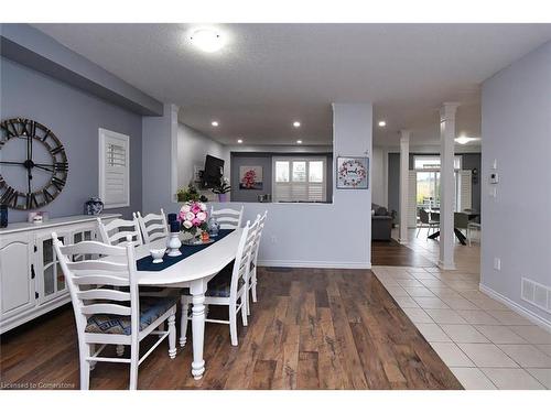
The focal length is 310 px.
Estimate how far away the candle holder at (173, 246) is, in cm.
231.8
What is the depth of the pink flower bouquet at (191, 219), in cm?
260.2
